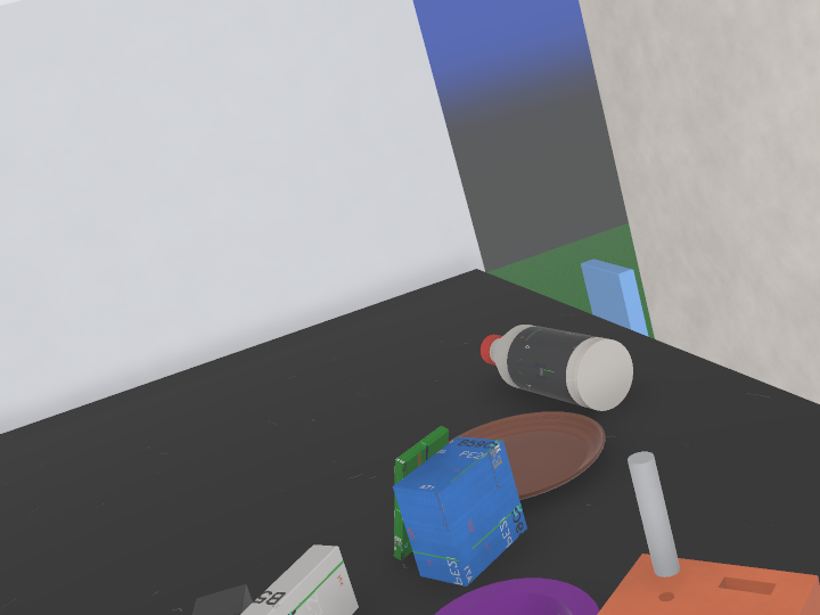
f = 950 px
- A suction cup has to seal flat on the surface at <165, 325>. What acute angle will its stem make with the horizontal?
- 0 degrees
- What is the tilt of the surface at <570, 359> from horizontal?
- 45 degrees
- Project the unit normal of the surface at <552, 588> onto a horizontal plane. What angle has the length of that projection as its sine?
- 0 degrees
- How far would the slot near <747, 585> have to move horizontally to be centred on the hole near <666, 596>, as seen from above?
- 0.04 metres
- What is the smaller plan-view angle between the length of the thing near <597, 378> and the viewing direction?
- 26 degrees
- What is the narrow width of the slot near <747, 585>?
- 0.01 metres
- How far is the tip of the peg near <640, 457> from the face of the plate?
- 0.07 metres
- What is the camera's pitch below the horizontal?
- 14 degrees
